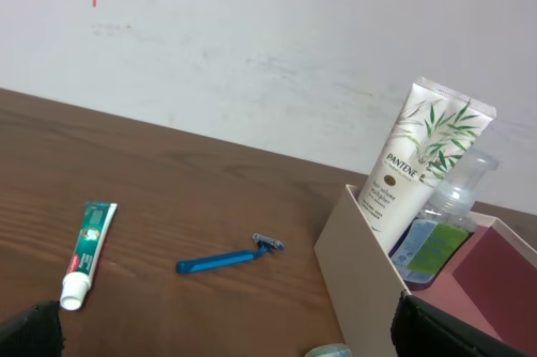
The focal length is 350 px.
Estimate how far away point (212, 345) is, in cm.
27.5
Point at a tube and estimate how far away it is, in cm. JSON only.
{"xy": [443, 121], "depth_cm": 27.6}
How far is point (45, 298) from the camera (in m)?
0.273
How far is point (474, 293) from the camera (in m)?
0.398
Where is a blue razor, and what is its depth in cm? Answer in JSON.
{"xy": [198, 265], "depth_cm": 33.3}
